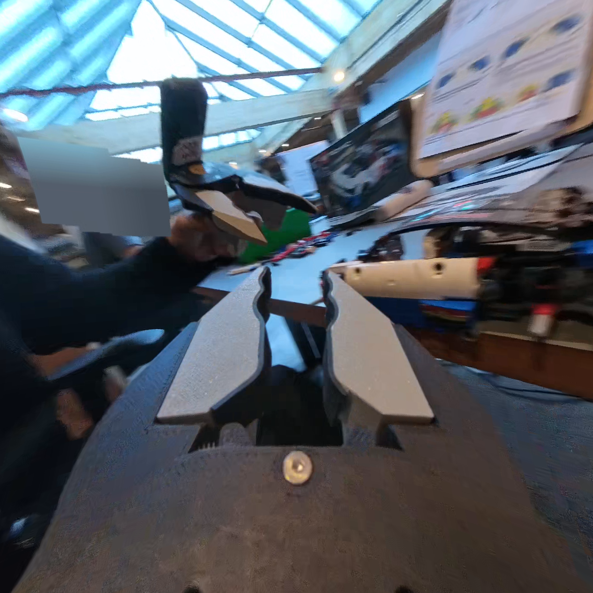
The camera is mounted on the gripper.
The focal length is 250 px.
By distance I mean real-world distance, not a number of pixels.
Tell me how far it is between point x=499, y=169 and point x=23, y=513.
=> 97.8 cm
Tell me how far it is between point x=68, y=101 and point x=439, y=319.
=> 738.9 cm
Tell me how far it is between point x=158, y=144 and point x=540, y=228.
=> 629.6 cm
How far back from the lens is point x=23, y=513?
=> 19.3 cm
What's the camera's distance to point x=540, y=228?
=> 12.2 cm
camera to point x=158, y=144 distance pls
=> 490.0 cm
